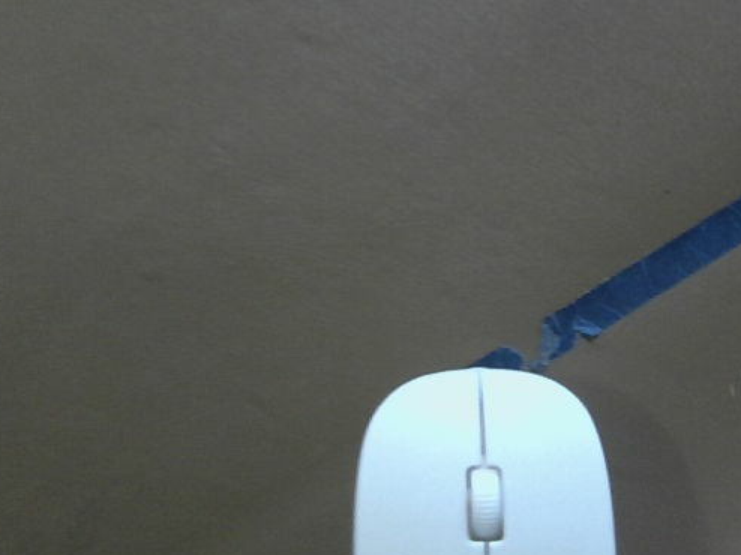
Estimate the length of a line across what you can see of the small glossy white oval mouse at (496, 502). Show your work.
Physical size ≈ 5.4 cm
Edges: (356, 502), (609, 502)
Size in the image = 609 - 356 = 253 px
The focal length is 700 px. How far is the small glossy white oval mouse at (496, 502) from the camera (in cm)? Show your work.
Depth = focal length × physical size / size in the image = 700 × 5.4 / 253 = 14.9 cm
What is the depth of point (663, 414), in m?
0.17
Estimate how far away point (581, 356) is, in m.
0.17
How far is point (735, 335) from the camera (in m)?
0.17
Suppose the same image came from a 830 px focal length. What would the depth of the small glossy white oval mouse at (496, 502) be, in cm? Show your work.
Depth = focal length × physical size / size in the image = 830 × 5.4 / 253 = 17.7 cm
